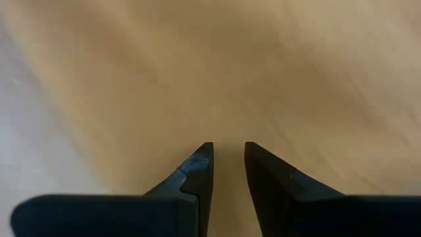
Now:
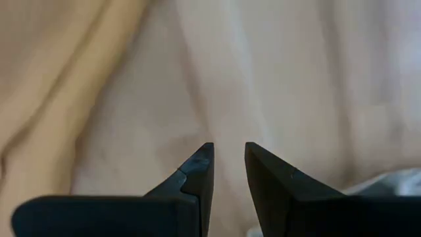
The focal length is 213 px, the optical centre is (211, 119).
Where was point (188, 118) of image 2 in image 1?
[276, 83]
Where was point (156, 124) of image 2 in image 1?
[235, 100]
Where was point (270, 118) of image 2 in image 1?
[397, 55]
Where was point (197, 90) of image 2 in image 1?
[279, 42]
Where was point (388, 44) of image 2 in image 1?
out of view
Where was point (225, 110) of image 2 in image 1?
[325, 59]
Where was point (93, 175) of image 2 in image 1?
hidden
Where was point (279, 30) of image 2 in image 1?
out of view
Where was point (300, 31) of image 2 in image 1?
out of view
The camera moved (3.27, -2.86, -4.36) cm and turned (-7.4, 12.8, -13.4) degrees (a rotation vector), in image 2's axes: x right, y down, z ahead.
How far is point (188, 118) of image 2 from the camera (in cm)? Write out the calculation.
In image 1: (276, 83)
Lens distortion: small
With the camera's turn undone = (276, 83) rotated by (7.4, -12.8, 13.4) degrees = (237, 67)
Parallax in y = 67 − 118 = -51 px
Pixels from centre = 67 − 119 = -52 px
Depth = (focal length × move down − pixels from centre × move ahead) / parallax = (213 × (-2.86) − (-52) × (-4.36)) / (-51) = (-609.18 − 226.72) / (-51) = -835.9 / (-51) = 16.4 cm
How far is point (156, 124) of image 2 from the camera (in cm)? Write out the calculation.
In image 1: (235, 100)
Lens distortion: small
With the camera's turn undone = (235, 100) rotated by (7.4, -12.8, 13.4) degrees = (195, 73)
Parallax in y = 73 − 124 = -51 px
Pixels from centre = 73 − 119 = -46 px
Depth = (focal length × move down − pixels from centre × move ahead) / parallax = (213 × (-2.86) − (-46) × (-4.36)) / (-51) = (-609.18 − 200.56) / (-51) = -809.74 / (-51) = 15.9 cm
